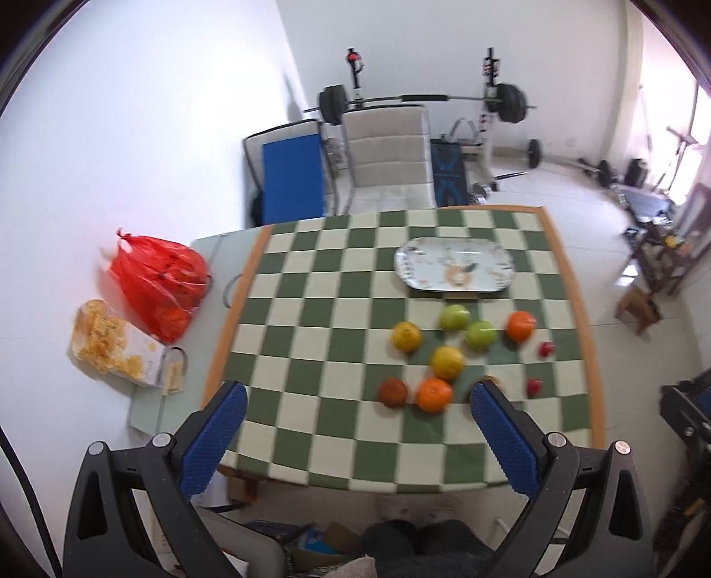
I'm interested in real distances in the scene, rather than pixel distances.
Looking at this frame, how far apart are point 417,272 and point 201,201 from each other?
2.881 feet

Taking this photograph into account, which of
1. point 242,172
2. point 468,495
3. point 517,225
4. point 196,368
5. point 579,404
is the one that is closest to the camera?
point 579,404

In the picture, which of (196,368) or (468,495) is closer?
(196,368)

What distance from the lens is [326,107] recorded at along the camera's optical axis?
4.895 ft

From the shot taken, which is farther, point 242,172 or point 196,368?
point 242,172

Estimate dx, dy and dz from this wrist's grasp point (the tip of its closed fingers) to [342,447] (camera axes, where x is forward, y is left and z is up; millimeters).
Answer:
(312, 27, -226)

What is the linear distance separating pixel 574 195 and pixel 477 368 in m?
2.284

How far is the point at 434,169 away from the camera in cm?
171.1

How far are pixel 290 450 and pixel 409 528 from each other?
0.728 m

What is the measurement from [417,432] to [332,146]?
2.217 m

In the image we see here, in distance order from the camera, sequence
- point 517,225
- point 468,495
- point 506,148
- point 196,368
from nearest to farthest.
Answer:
1. point 196,368
2. point 517,225
3. point 468,495
4. point 506,148

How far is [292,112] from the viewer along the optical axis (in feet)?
5.333

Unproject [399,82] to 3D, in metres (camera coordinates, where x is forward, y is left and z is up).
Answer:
(1.618, -0.329, 1.737)

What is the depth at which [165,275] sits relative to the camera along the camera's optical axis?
577 mm

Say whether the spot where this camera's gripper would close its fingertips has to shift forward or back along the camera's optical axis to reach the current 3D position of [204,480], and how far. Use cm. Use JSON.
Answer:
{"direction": "back", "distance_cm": 6.2}

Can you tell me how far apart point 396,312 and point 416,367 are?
0.416ft

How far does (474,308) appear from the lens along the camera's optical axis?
0.543 metres

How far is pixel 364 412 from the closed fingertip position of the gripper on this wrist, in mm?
380

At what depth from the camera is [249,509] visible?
3.098 feet

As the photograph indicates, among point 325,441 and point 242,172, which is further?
point 242,172

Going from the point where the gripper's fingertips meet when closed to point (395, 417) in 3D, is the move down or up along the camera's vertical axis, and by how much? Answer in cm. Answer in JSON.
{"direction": "down", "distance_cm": 17.3}

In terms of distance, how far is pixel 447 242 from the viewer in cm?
62.0

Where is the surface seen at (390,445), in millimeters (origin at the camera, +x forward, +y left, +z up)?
(432, -58, -252)

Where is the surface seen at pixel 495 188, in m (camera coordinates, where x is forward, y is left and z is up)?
(1.773, -1.057, 0.873)

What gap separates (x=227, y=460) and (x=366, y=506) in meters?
0.768

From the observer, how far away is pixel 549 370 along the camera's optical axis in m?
0.437

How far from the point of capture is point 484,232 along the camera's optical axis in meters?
0.646
